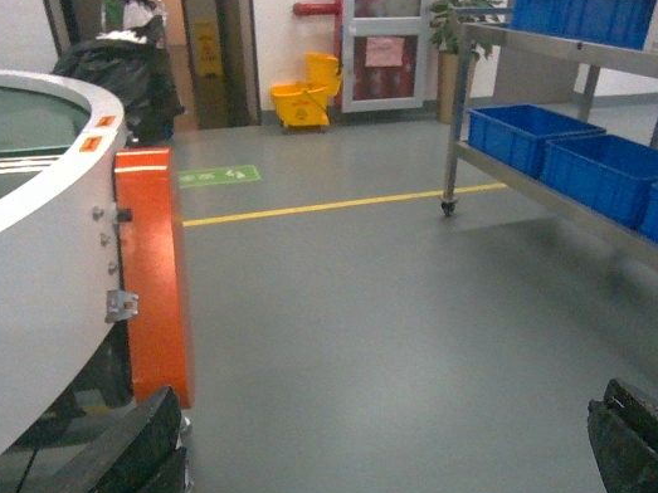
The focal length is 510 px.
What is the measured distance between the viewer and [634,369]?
155.5 cm

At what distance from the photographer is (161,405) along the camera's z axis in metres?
0.091

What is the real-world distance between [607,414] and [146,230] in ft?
2.659

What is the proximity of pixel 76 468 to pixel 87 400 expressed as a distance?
34.09 inches

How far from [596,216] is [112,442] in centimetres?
183.1

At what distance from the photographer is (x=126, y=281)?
82.7 centimetres

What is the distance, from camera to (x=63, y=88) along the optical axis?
1302 millimetres

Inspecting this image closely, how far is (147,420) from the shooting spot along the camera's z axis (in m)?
0.085

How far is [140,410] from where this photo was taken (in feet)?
0.299

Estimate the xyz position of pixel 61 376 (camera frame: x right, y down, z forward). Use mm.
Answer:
(-354, 173, 674)

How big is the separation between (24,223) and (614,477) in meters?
0.649

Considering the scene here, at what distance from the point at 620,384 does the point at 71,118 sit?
4.142 ft

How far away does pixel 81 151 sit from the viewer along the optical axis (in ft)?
2.674

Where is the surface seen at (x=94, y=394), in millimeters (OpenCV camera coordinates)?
(-380, 242, 827)

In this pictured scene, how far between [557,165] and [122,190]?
155.3 centimetres

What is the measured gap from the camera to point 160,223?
0.835 metres

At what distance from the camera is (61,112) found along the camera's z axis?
1202 mm

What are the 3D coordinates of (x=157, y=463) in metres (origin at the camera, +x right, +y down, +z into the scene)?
(-0.031, 0.040, 0.091)
